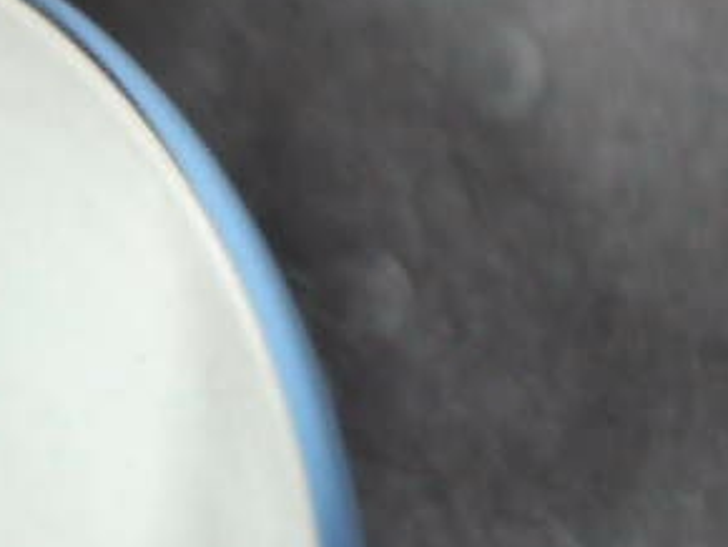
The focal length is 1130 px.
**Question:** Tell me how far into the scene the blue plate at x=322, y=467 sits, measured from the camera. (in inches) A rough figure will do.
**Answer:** 4 in

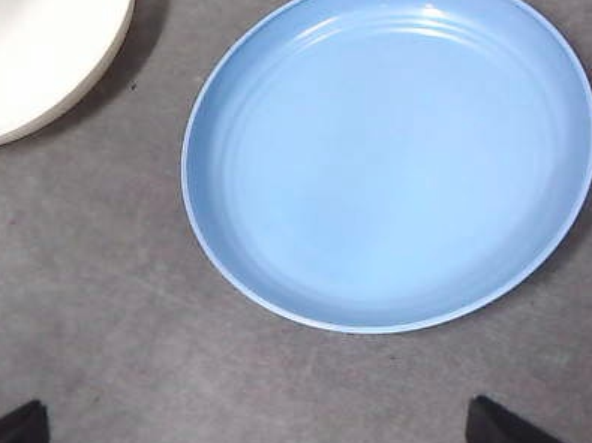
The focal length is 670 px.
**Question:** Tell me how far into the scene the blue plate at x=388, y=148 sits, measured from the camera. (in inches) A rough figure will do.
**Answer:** 14 in

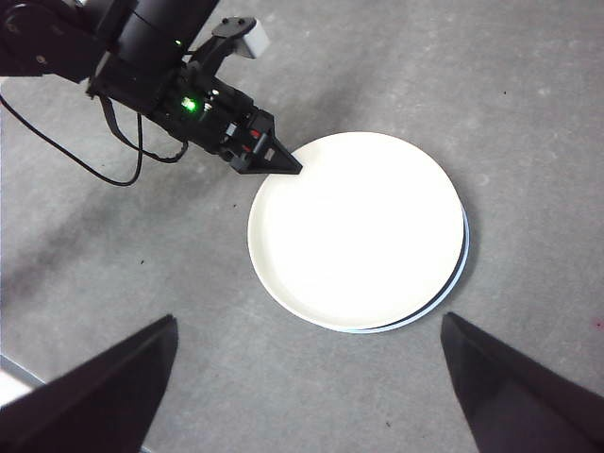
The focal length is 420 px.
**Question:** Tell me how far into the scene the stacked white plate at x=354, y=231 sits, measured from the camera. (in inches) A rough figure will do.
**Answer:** 17 in

